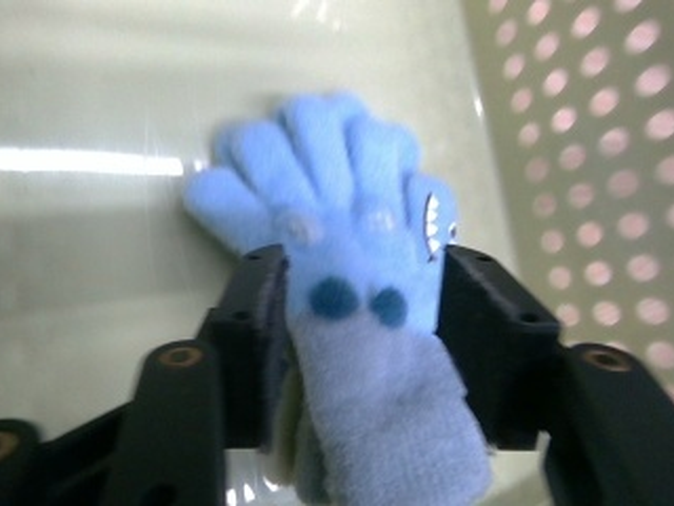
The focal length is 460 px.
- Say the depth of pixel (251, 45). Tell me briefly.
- Relative to the camera, pixel (251, 45) sits at a depth of 6.5 inches.
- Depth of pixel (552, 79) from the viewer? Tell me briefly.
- Pixel (552, 79) is at a depth of 7.1 inches.
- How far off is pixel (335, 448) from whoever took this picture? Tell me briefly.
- The camera sees pixel (335, 448) at a depth of 4.6 inches.
